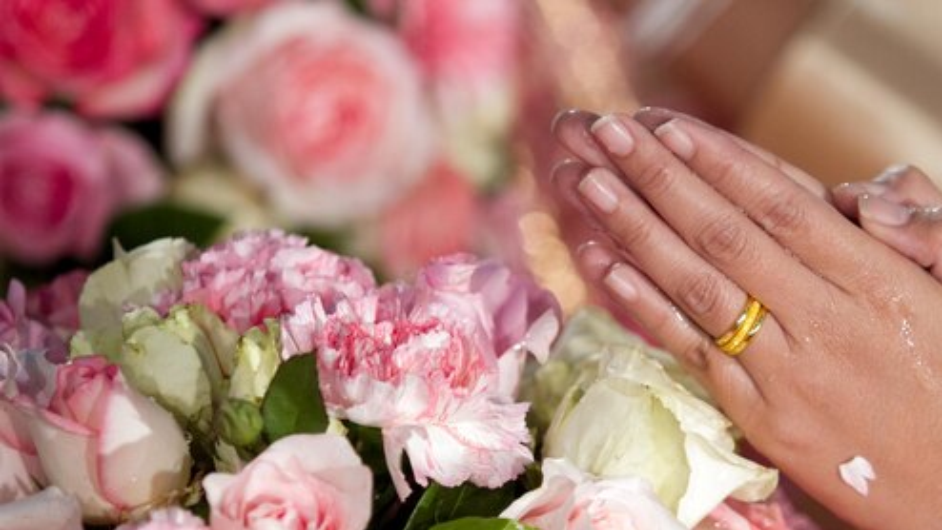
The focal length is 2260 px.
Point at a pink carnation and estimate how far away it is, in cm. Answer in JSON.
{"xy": [416, 384], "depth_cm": 57.3}
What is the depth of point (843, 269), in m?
0.667
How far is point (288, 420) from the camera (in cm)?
57.0
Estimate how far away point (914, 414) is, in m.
0.683
